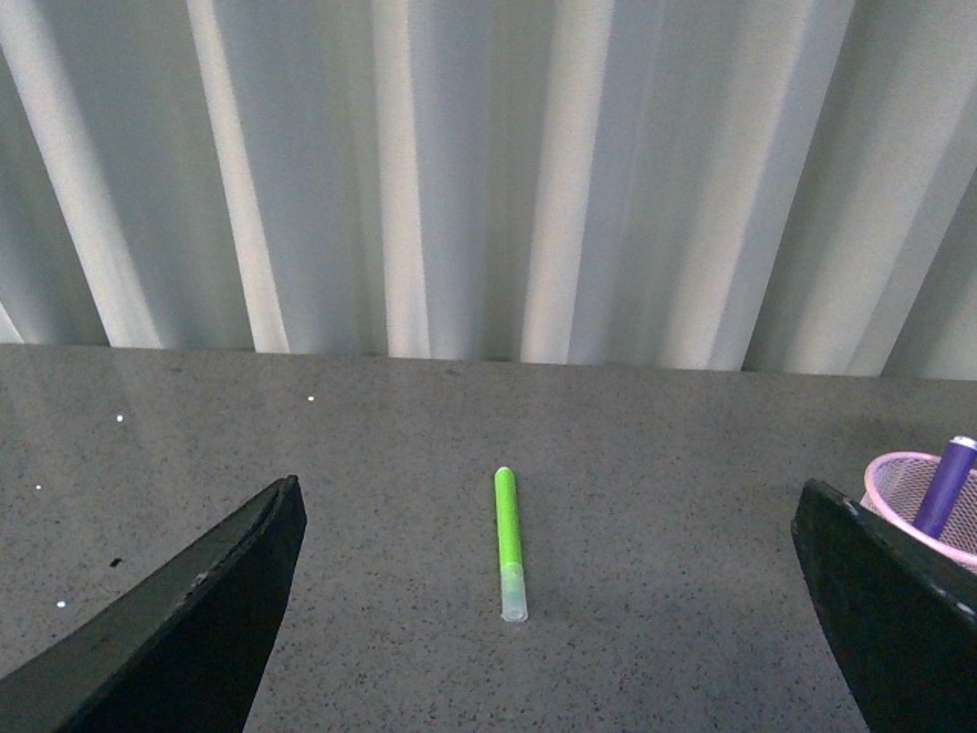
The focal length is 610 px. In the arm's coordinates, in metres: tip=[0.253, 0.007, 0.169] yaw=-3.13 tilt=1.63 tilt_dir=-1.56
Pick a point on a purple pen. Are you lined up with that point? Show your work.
Purple pen: at (951, 474)
Going straight down, the gripper lands: below the picture
Error right in the picture ≈ 0.295 m
Error up in the picture ≈ 0.236 m
Picture right, in the arm's axes = (cos(yaw), sin(yaw)) = (cos(-3.13), sin(-3.13)) = (-1.000, -0.012)
Picture up, in the arm's axes = (-sin(yaw), cos(yaw)) = (0.012, -1.000)
Move = error right × picture right + error up × picture up = 0.295 × (-1.000, -0.012) + 0.236 × (0.012, -1.000) = (-0.292, -0.240) m
Goal = tip + move = (0.253, 0.007) + (-0.292, -0.240) = (-0.039, -0.233) m
Length of the move = √((-0.292)² + (-0.240)²) = 0.378 m
Lined up (within 0.02 m)? 0.378 ≥ 0.02, so no
